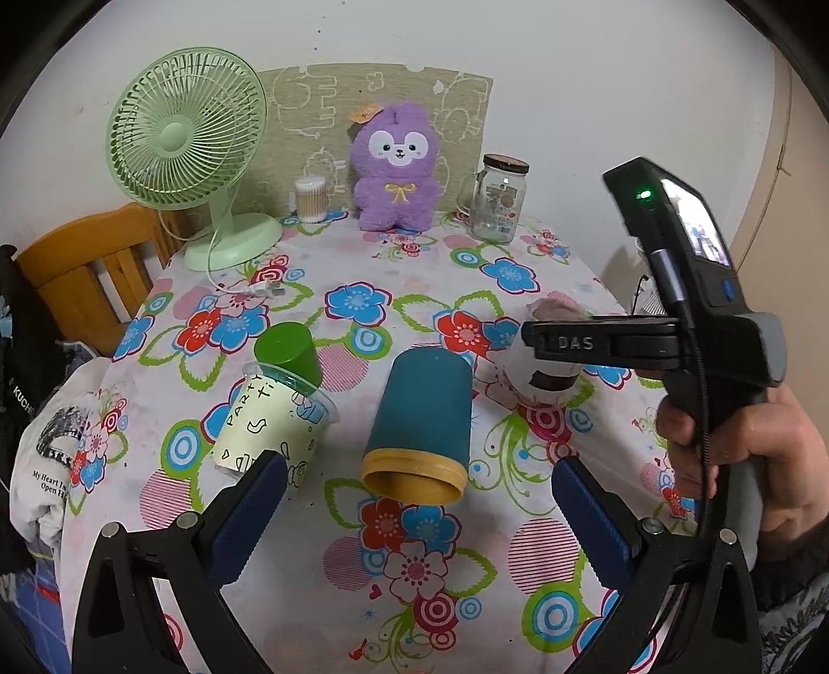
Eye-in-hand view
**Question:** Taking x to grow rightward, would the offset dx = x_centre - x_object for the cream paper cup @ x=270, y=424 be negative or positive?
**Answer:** positive

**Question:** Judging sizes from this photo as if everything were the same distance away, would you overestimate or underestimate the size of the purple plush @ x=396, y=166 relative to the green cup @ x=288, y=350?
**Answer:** underestimate

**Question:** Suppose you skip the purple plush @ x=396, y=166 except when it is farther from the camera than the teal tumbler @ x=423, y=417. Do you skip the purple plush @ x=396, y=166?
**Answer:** no

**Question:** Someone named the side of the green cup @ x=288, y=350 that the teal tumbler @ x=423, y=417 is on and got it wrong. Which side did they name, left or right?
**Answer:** left

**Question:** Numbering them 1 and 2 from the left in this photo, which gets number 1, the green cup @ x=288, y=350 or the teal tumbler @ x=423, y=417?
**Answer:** the green cup

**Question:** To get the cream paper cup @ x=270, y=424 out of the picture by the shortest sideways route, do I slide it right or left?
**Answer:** left

